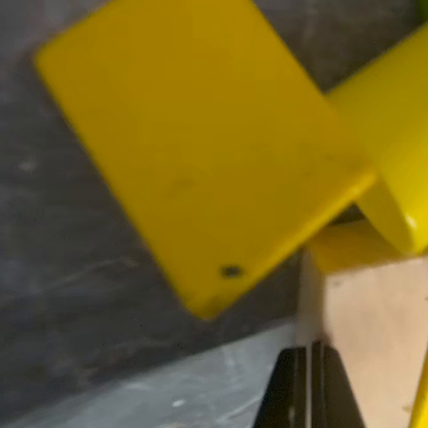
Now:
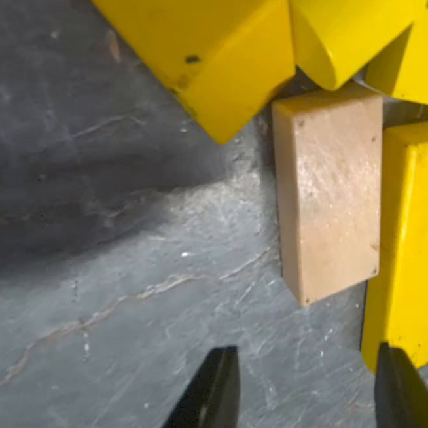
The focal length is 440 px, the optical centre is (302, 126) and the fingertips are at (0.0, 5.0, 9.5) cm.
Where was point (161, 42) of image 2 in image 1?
[186, 238]
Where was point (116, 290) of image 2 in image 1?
out of view
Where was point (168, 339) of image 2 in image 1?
out of view
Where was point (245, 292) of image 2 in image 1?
out of view
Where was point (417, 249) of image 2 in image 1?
out of view
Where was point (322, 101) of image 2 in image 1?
[368, 253]
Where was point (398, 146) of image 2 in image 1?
out of view
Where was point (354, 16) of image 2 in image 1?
out of view
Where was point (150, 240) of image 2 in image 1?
[136, 393]
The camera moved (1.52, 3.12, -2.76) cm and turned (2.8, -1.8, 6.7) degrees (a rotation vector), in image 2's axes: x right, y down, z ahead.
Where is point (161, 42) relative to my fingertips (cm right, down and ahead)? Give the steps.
Match in image 1: (186, 238)
Lens distortion: small
Without the rotation = (186, 238) rotated by (-2.8, 1.8, -6.7) degrees = (214, 272)
Disparity in y = 272 - 42 = 230 px
Pixels from centre = 272 - 126 = 146 px
Depth = (focal length × move down - pixels from centre × move ahead) / disparity = (440 × 3.12 - 146 × (-2.76)) / 230 = (1372.8 - (-402.96)) / 230 = 1775.76 / 230 = 7.7 cm
Right of the camera = (x - centre x) × depth / focal length = (161 - 302) × 7.7 / 440 = -2.5 cm
Down from the camera = (y - centre y) × depth / focal length = (42 - 126) × 7.7 / 440 = -1.5 cm
Offset = (right, down, depth) - fingertips = (-2.5, -1.5, 7.7) - (0.0, 5.0, 9.5) = (-2.5, -6.5, -1.8) cm
Between the fingers? no
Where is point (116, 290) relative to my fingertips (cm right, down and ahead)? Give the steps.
Match in image 1: out of view, so can't triangulate
Depth ≈ 11.6 cm
Right of the camera ≈ -4.9 cm
Down from the camera ≈ 4.1 cm
Offset = (right, down, depth) - fingertips = (-4.9, 4.1, 11.6) - (0.0, 5.0, 9.5) = (-4.9, -0.9, 2.1) cm
Between the fingers? no
